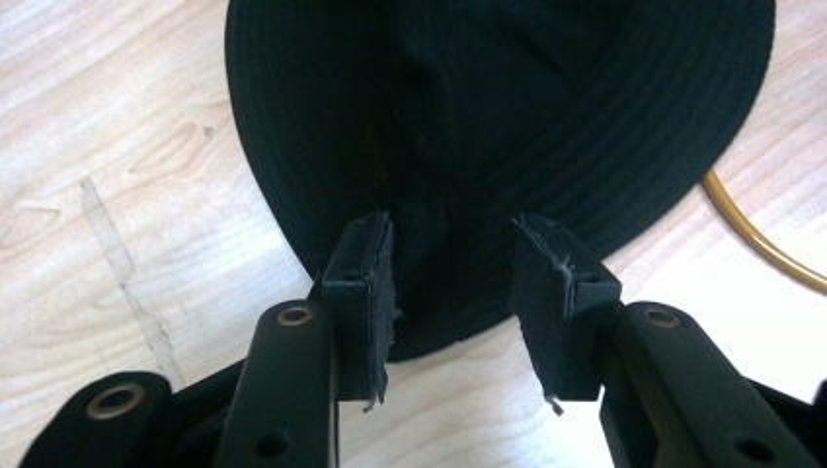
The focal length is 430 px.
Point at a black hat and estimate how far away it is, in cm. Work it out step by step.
Position in the image: (457, 112)
Edge pixels: (258, 179), (697, 179)
Size in the image = 697 − 258 = 439 px
Physical size ≈ 18.3 cm
Distance from the camera = focal length × physical size ÷ size in the image = 430 × 18.3 ÷ 439 = 17.9 cm
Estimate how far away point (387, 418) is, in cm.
16.7
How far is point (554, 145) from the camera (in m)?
0.168
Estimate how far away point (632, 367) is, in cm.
6.5
